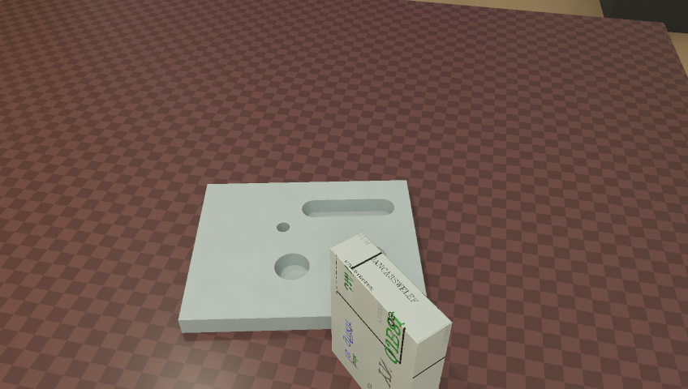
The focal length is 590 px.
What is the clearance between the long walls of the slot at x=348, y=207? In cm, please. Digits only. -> 2.2
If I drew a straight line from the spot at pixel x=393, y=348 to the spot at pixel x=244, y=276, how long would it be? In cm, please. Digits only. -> 16.4
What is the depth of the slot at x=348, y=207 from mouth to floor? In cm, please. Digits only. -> 1.5
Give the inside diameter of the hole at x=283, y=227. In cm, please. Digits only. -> 1.1
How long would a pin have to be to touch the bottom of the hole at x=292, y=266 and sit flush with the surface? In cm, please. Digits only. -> 1.4
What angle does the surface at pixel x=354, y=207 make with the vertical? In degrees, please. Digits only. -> 1
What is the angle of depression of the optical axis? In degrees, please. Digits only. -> 42
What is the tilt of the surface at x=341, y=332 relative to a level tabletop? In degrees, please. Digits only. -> 90
